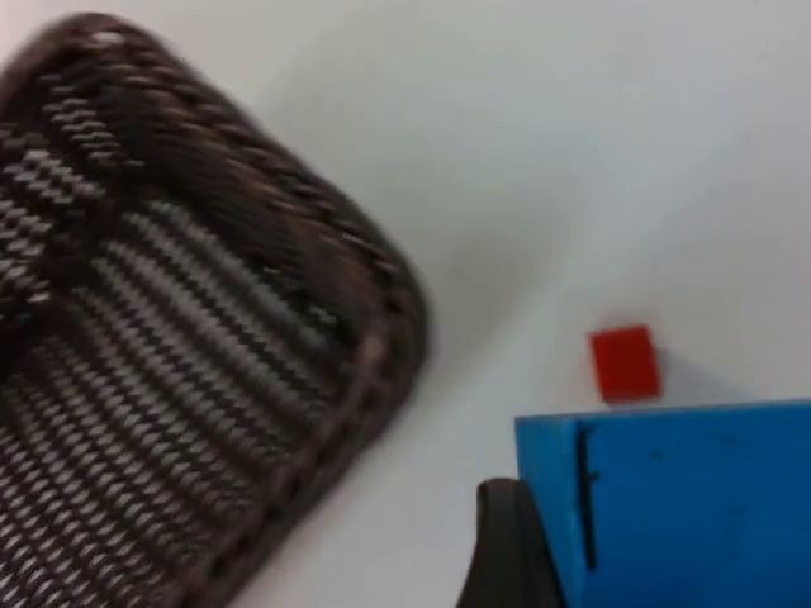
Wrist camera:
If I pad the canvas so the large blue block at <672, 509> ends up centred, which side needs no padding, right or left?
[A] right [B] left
[B]
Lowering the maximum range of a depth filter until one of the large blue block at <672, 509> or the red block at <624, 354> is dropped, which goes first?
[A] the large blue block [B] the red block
[B]
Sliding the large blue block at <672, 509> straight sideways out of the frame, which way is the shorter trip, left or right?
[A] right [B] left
[A]
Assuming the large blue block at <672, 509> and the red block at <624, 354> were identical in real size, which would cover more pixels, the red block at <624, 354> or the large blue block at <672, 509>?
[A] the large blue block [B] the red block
[A]
